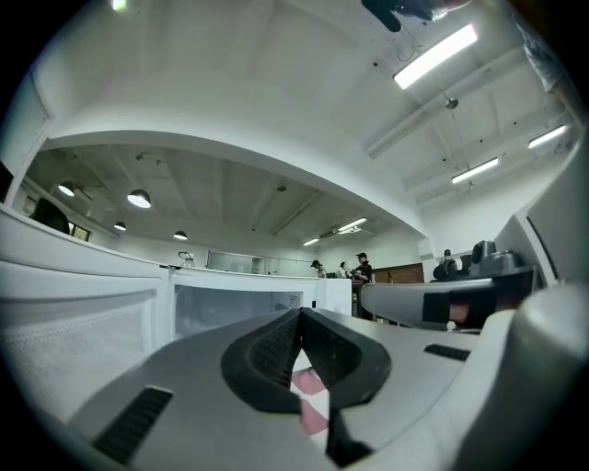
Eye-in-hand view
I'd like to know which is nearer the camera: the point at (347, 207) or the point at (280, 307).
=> The point at (280, 307).
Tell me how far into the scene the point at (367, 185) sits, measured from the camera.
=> 209 centimetres.
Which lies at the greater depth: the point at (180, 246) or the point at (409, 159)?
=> The point at (180, 246).
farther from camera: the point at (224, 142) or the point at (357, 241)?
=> The point at (357, 241).
